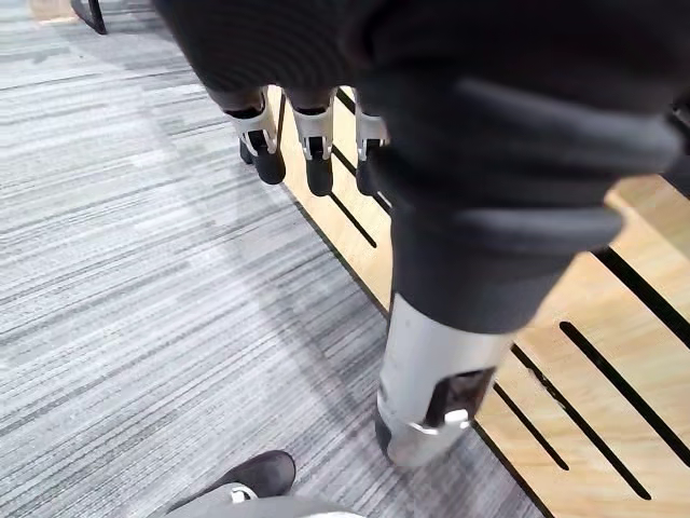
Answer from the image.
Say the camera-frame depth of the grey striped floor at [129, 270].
23.6 inches
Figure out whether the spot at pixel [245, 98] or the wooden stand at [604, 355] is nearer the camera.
the spot at pixel [245, 98]
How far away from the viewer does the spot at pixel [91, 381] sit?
19.6 inches
